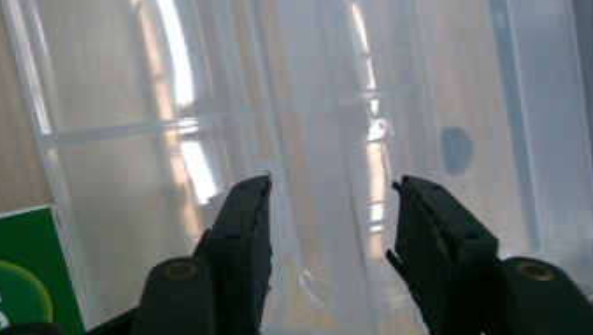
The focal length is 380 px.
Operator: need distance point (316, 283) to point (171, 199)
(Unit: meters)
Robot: Approx. 0.132 m
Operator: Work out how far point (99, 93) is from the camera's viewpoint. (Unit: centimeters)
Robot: Approx. 25.6 cm
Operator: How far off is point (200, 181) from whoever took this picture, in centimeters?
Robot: Approx. 27.9 cm
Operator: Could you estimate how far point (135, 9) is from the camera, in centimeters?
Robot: Approx. 26.7 cm
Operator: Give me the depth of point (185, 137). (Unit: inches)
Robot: Approx. 10.9 in
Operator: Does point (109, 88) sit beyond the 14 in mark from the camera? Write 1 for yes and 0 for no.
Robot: 0
